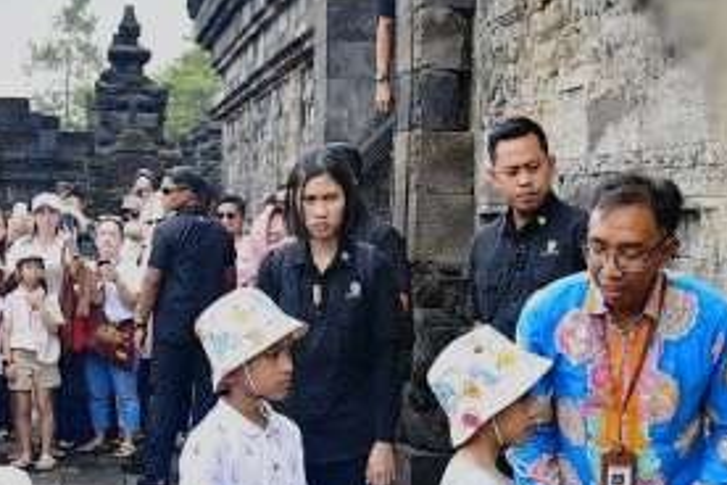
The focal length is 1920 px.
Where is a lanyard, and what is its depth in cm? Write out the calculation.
Position in the image: (625, 375)
Endpoints: (620, 449), (644, 314)
Size in pixels = sqrt((644 - 620)**2 + (449 - 314)**2) = 137 px
Real size ~ 27.9 cm
Depth = focal length * real size / size in pixels = 1920 * 27.9 / 137 = 391.0 cm
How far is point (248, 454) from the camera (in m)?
3.83
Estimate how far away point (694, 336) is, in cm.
391.9
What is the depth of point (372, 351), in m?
5.32
